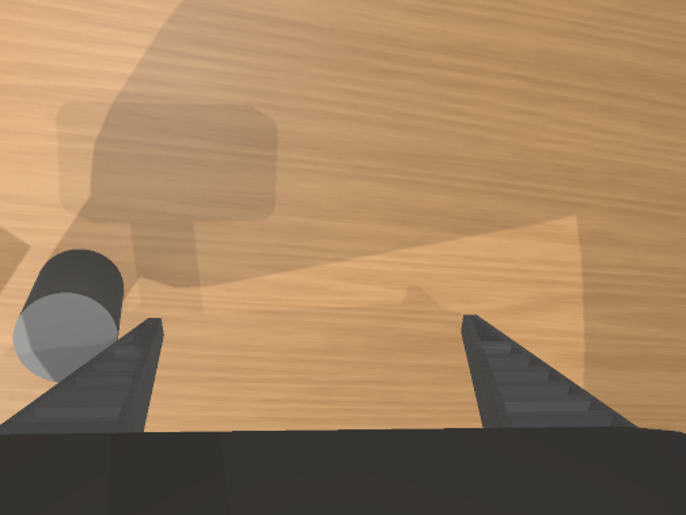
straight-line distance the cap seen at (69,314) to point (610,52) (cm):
15.8
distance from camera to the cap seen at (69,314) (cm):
14.5
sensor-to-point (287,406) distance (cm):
20.1
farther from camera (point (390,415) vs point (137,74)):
point (390,415)
